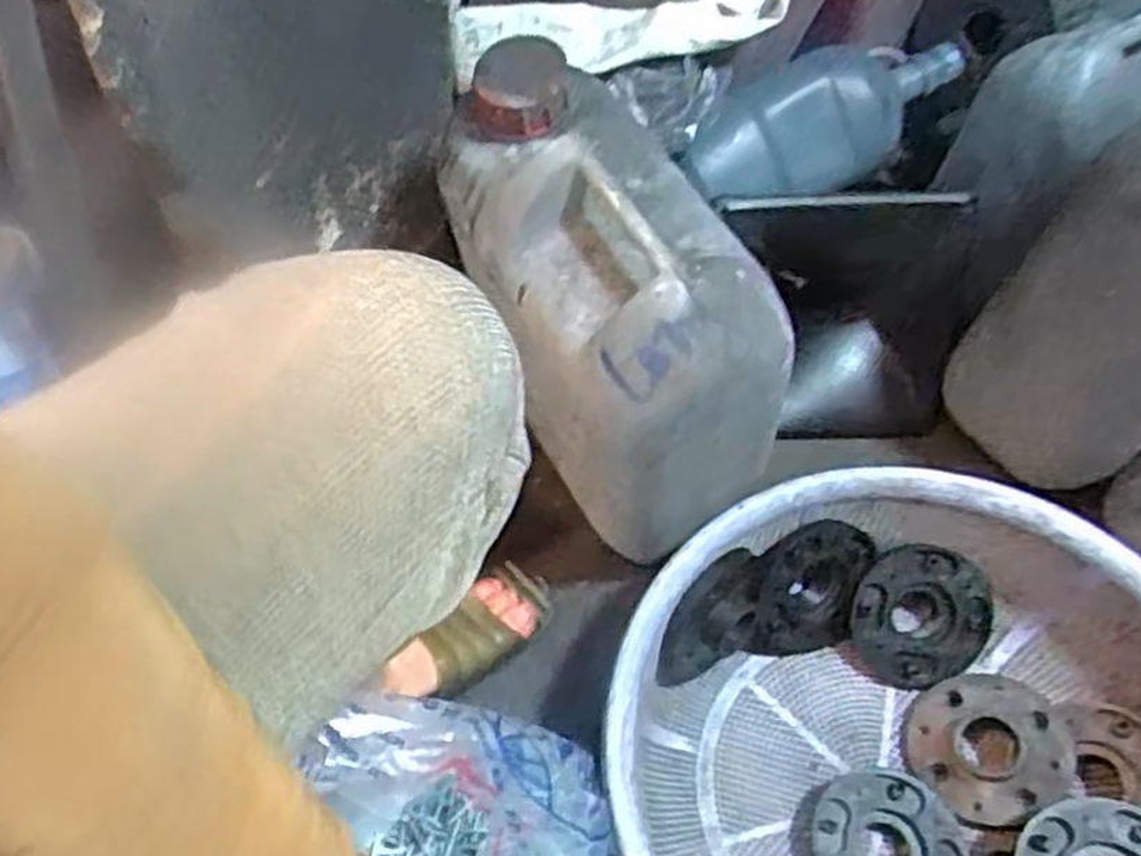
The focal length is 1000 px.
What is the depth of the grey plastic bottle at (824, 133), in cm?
84.0
